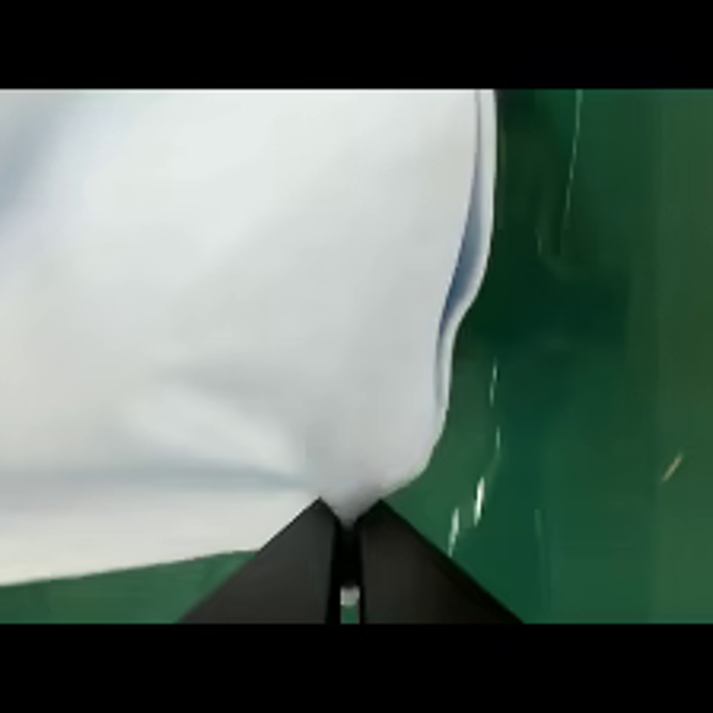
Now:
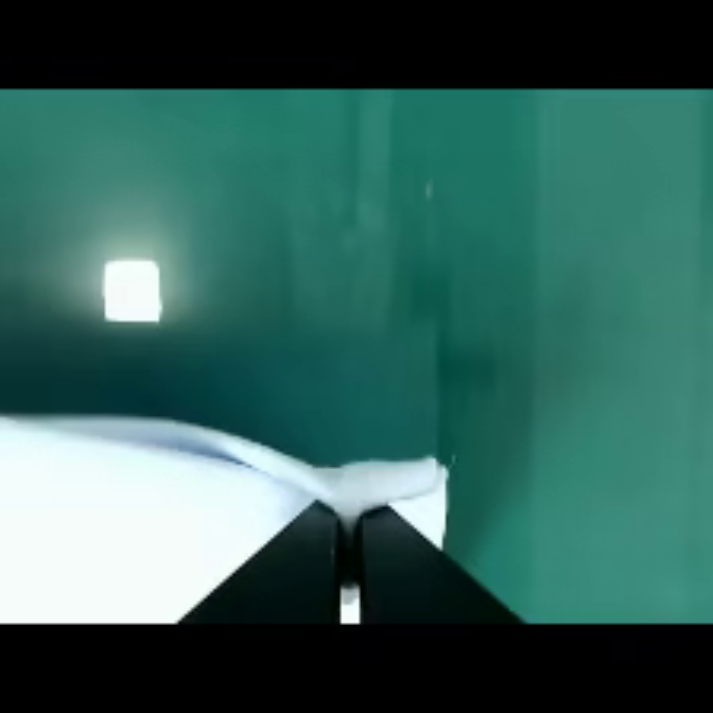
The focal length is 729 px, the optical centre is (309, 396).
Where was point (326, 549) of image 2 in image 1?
on the gripper
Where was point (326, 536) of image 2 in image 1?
on the gripper
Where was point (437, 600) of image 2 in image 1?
on the gripper
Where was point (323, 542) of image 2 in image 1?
on the gripper
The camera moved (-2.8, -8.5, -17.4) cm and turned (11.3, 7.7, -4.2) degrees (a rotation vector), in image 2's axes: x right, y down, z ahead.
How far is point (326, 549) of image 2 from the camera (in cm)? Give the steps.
In image 1: it moves with the camera, so can't triangulate
Estimated depth: about 13.4 cm
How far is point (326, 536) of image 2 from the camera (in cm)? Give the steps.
In image 1: it moves with the camera, so can't triangulate
Estimated depth: about 14.0 cm
